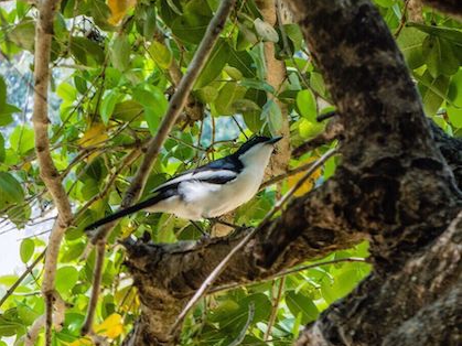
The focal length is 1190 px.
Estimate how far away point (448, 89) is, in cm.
93.1
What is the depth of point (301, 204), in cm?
72.2
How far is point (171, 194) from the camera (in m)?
1.01
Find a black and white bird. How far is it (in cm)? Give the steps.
Position in the image: (208, 185)
Opposite edges: (85, 229), (281, 137)
Size in the image = √((281 − 85)² + (229 − 137)²) = 217 px
Physical size ≈ 19.0 cm
Distance = focal length × physical size / size in the image = 1190 × 19.0 / 217 = 104.2 cm
